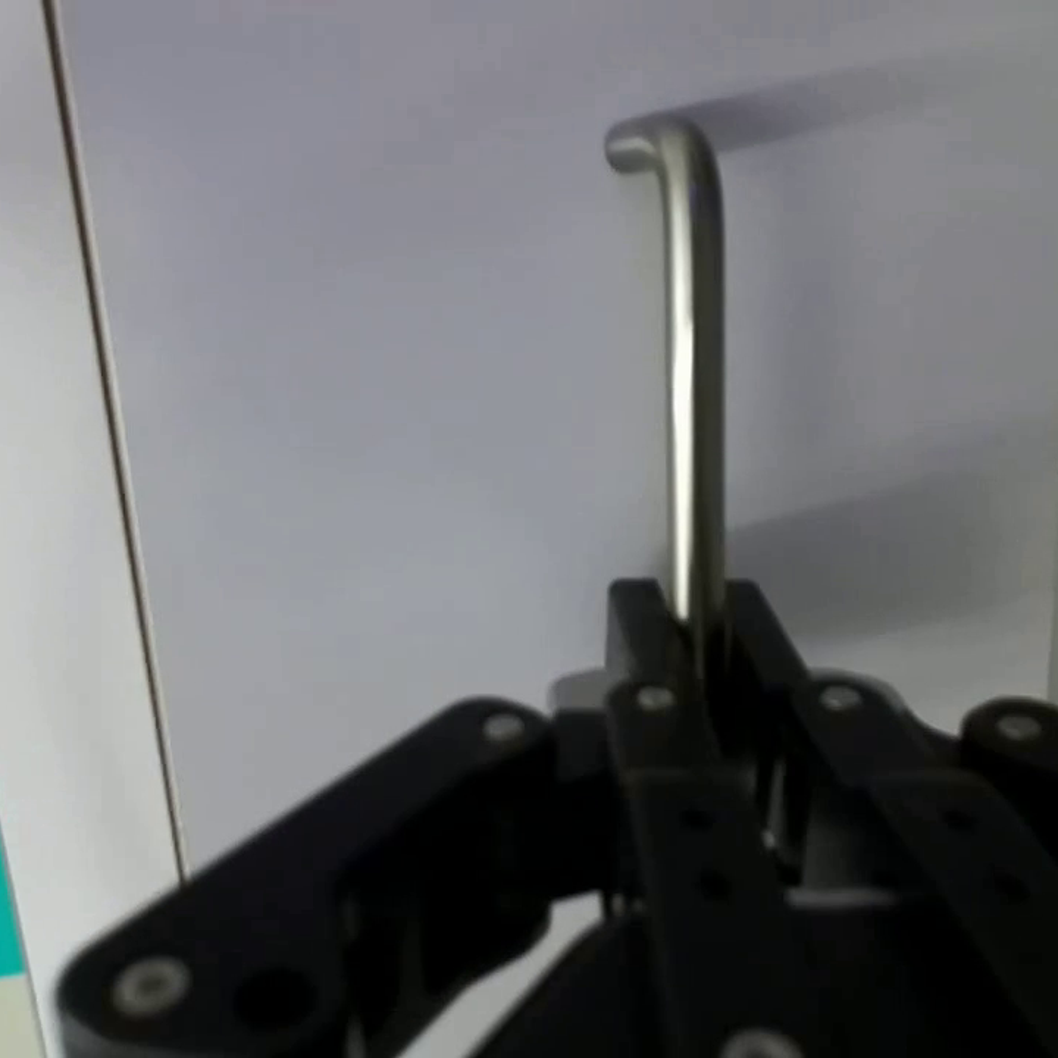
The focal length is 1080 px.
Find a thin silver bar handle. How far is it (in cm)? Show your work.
Pixel: (692, 369)
Edge pixels: (655, 116), (724, 596)
Apparent size = sqrt((724 - 655)**2 + (596 - 116)**2) = 485 px
True size ~ 7.3 cm
Distance from the camera = focal length * true size / apparent size = 1080 * 7.3 / 485 = 16.3 cm
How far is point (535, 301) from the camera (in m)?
0.179
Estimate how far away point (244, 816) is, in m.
0.193
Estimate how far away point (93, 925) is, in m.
0.255
